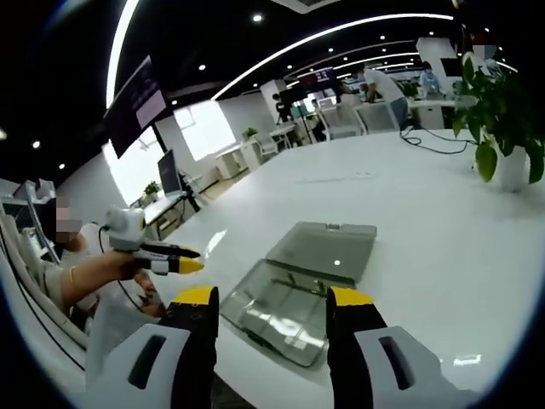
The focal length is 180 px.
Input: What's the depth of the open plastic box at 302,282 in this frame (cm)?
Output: ~25.4 cm
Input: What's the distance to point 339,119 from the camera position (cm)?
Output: ~188.4 cm
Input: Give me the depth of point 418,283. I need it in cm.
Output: ~16.8 cm
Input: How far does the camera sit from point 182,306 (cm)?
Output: ~7.7 cm
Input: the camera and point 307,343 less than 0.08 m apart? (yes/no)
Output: no
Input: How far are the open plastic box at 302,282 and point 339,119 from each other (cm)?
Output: ~215.2 cm
